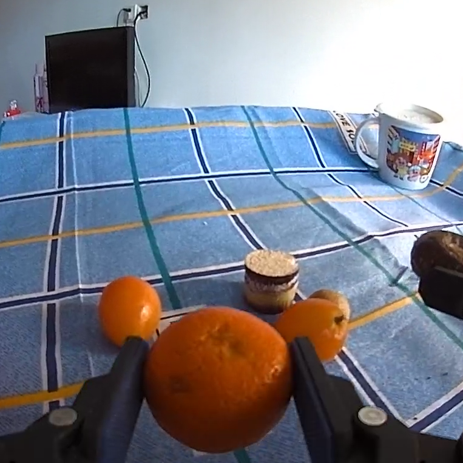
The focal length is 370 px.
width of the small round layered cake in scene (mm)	32
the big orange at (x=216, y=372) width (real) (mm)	42
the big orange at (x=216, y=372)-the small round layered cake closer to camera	big orange
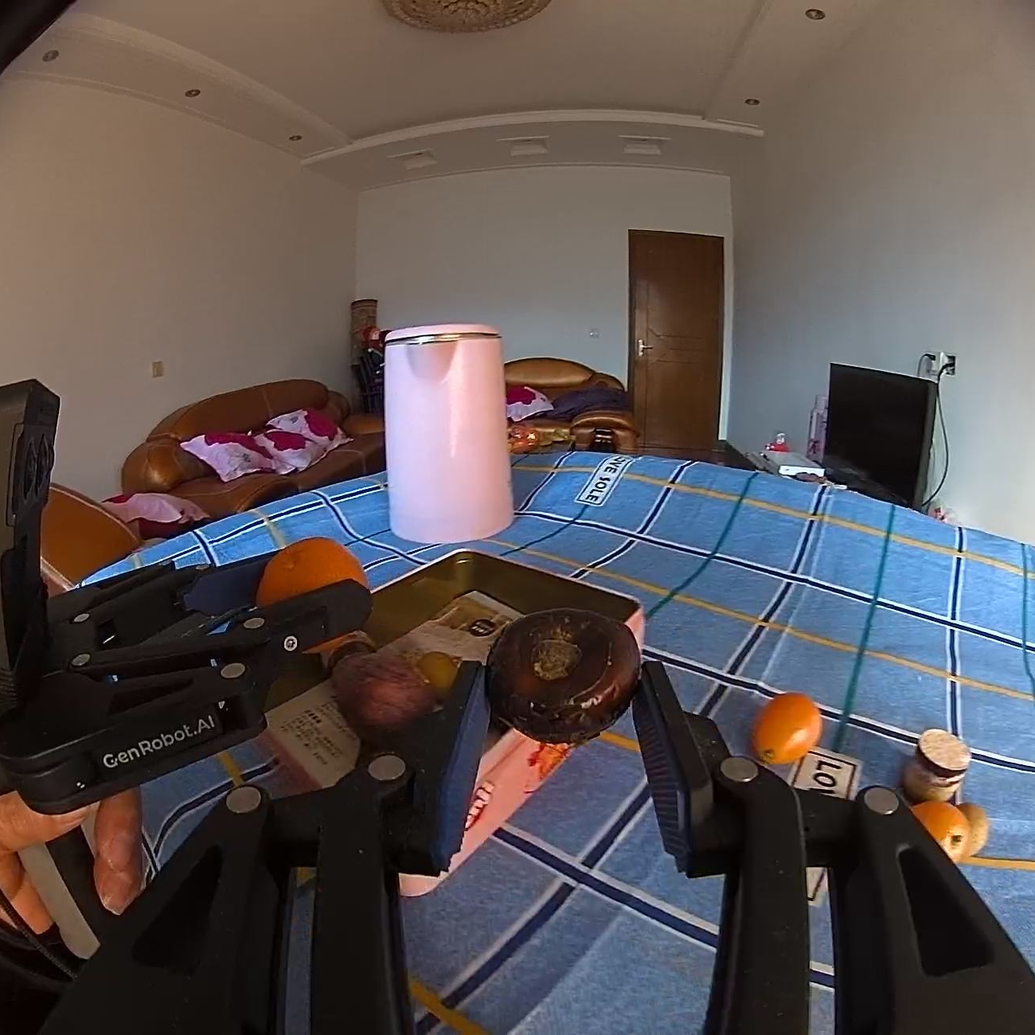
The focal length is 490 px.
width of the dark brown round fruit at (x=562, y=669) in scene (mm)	35
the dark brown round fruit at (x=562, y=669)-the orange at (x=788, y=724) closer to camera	dark brown round fruit
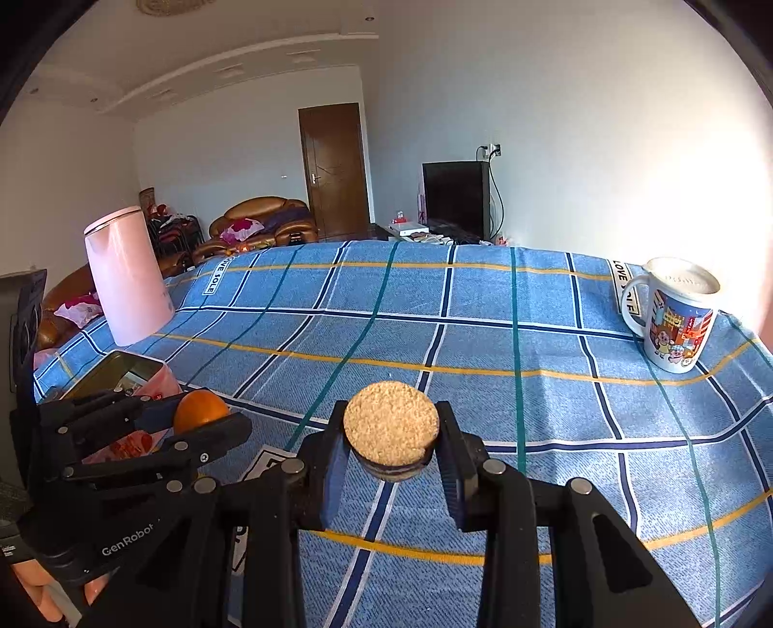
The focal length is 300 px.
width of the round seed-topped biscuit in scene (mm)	32
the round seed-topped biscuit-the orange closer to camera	round seed-topped biscuit
